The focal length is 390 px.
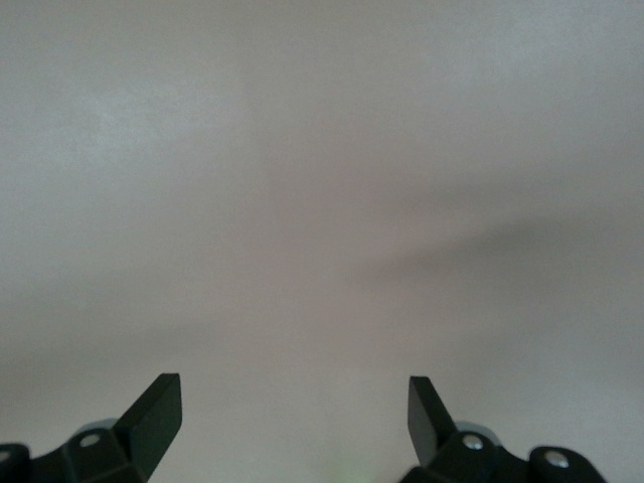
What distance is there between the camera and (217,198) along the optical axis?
47.1 cm

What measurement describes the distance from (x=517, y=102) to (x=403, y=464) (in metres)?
0.523

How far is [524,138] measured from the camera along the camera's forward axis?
46.2 cm

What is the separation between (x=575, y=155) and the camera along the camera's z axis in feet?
1.536

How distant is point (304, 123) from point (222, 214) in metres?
0.147

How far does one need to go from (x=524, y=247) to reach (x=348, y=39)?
0.332 metres

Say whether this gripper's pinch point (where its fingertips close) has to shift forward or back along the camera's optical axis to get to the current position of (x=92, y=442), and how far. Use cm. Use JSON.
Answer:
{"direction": "back", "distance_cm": 6.0}

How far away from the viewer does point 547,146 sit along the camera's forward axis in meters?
0.465

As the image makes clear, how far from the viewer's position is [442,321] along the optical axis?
0.519 m

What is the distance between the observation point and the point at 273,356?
52.6cm

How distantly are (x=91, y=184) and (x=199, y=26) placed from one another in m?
0.223

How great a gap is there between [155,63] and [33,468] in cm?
43.4

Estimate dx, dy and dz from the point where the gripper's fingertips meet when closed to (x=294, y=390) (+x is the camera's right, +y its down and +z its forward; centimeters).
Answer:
(-3.1, 14.6, 37.7)

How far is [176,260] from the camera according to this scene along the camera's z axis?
488mm

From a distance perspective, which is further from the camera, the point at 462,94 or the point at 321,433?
the point at 321,433

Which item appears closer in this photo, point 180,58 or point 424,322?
point 180,58

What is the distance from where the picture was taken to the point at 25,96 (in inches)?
17.13

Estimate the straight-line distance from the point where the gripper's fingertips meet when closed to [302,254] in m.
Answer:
0.331

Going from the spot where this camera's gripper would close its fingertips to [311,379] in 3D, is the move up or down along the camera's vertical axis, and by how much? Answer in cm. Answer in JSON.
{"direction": "down", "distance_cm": 12.9}

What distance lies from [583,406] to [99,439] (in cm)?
65.4

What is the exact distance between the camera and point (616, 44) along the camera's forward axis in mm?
438

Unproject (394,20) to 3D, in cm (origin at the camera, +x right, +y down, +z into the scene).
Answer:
(7.8, -24.6, 42.7)

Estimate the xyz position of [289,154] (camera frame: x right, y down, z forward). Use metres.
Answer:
(-0.042, -0.105, 0.460)

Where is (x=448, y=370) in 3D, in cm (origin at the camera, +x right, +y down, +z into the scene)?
(17.2, 17.7, 53.8)

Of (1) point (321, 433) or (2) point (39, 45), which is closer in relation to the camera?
(2) point (39, 45)
